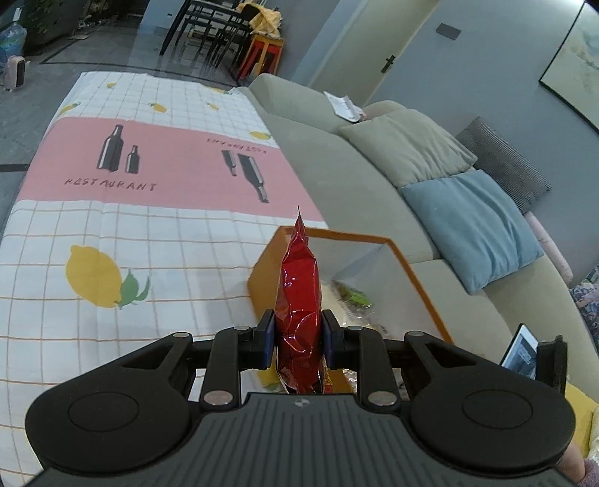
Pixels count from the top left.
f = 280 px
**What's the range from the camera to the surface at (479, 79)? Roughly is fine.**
1.0m

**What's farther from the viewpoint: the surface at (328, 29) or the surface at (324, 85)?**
the surface at (324, 85)

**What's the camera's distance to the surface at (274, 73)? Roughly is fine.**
2.4m

